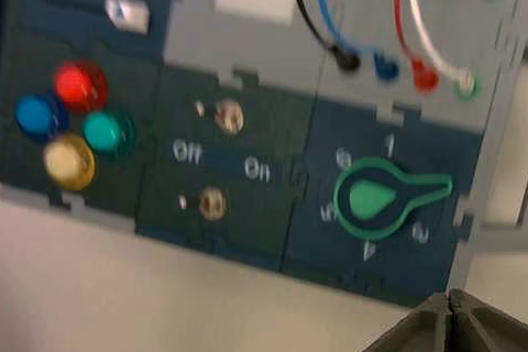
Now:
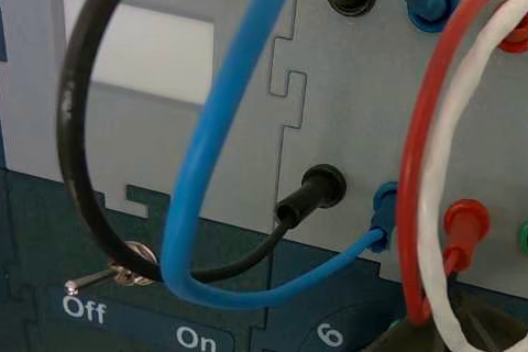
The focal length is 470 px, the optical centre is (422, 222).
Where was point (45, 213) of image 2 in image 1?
[178, 88]
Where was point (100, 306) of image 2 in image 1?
[198, 148]
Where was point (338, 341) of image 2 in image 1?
[347, 163]
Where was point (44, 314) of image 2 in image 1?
[159, 159]
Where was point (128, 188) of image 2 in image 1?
[234, 71]
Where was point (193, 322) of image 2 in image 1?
[257, 157]
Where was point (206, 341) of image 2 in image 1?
[263, 170]
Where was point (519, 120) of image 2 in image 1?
[453, 24]
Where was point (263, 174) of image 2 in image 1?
[314, 58]
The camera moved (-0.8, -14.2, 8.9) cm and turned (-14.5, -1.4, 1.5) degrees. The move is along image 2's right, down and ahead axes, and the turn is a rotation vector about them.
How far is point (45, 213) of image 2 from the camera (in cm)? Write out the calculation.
Same point in image 1: (178, 88)
Lens distortion: small
Corrected for the turn = (178, 88) rotated by (14.5, 1.4, -1.5) degrees = (161, -44)
Parallax in y = -44 - 213 = -257 px
Pixels from centre = -44 - 222 = -266 px
Depth = (focal length * move down - pixels from centre * move ahead) / parallax = (470 * (-14.2) - (-266) * 8.9) / (-257) = (-6674 - (-2367.4)) / (-257) = -4306.6 / (-257) = 16.8 cm
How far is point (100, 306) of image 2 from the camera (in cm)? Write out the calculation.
Same point in image 1: (198, 148)
Lens distortion: small
Corrected for the turn = (198, 148) rotated by (14.5, 1.4, -1.5) degrees = (192, 26)
Parallax in y = 26 - 306 = -280 px
Pixels from centre = 26 - 222 = -196 px
Depth = (focal length * move down - pixels from centre * move ahead) / parallax = (470 * (-14.2) - (-196) * 8.9) / (-280) = (-6674 - (-1744.4)) / (-280) = -4929.6 / (-280) = 17.6 cm
